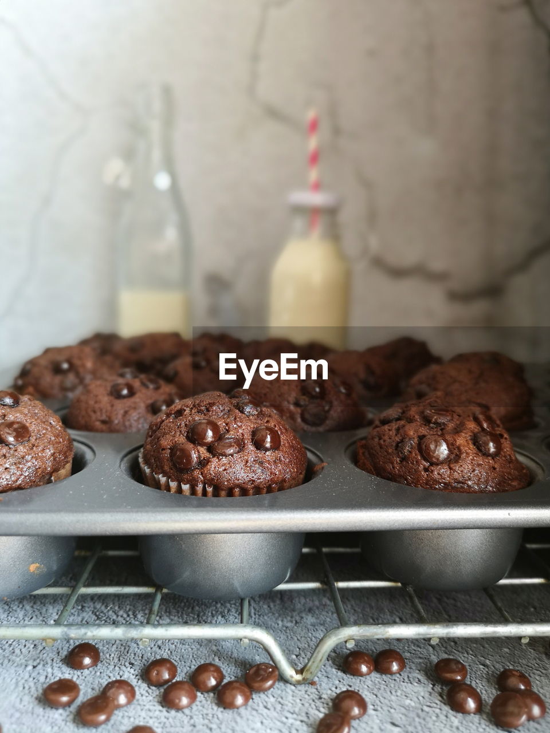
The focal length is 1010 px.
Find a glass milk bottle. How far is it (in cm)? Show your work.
Position in the image: (154, 232)
Edges: (152, 329), (154, 87)
Span in pixels = √((154 - 152)² + (329 - 87)²) = 242 px
Real span ≈ 21.1 cm
Distance = focal length × real span / span in pixels = 1010 × 21.1 / 242 = 88.1 cm
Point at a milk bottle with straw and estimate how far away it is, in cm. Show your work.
Position in the image: (311, 267)
Edges: (309, 340), (315, 114)
Span in pixels = √((315 - 309)² + (340 - 114)²) = 226 px
Real span ≈ 19.0 cm
Distance = focal length × real span / span in pixels = 1010 × 19.0 / 226 = 84.9 cm
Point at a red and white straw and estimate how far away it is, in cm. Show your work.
Position in the image: (313, 162)
Edges: (311, 109), (314, 231)
Span in pixels = √((314 - 311)² + (231 - 109)²) = 122 px
Real span ≈ 10.4 cm
Distance = focal length × real span / span in pixels = 1010 × 10.4 / 122 = 86.1 cm
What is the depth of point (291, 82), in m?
0.871
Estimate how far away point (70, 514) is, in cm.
57.6
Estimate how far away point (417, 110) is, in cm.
88.2
